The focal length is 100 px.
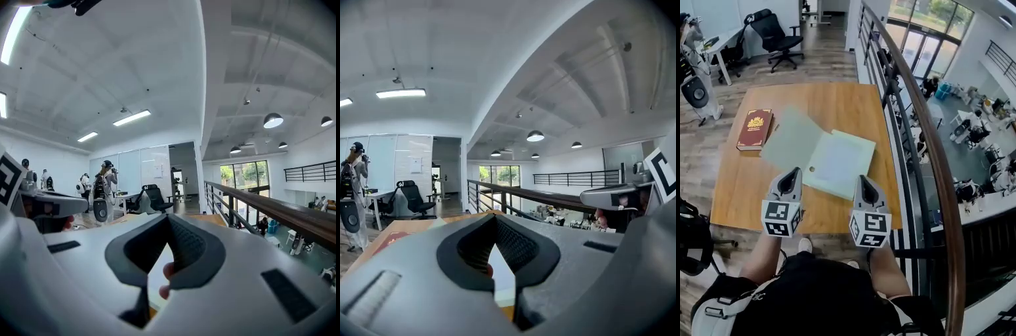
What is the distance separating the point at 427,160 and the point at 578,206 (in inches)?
125.65

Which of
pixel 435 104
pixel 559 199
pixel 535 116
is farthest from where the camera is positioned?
pixel 535 116

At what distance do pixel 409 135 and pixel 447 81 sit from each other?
6.109 feet

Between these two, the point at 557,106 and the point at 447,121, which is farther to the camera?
the point at 557,106

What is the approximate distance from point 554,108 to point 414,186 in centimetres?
541.8

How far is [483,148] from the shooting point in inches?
237.40

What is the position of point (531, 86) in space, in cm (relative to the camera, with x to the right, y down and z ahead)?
(78.1, -242.2, 247.1)

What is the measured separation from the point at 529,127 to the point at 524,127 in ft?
0.88

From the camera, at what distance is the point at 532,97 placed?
296.5cm

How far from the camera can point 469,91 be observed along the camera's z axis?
2.30m

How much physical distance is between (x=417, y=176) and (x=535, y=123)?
510.9cm

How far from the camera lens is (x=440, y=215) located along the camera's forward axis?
233.8cm

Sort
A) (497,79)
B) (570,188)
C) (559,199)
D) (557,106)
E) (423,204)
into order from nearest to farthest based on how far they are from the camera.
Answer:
1. (559,199)
2. (497,79)
3. (423,204)
4. (557,106)
5. (570,188)

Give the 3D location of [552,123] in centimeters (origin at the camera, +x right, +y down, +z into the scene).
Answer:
(220.9, -217.3, 457.3)

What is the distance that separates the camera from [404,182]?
169.0cm

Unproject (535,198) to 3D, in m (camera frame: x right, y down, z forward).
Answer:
(0.215, 0.238, 0.764)

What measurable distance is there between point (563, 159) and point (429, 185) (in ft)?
22.90

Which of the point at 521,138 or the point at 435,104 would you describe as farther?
the point at 521,138

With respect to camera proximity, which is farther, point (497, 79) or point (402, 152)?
point (402, 152)

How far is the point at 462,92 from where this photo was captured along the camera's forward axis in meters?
2.26

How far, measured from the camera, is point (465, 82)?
1975 mm

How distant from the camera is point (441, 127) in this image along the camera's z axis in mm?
2493

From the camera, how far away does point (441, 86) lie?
183.6 centimetres
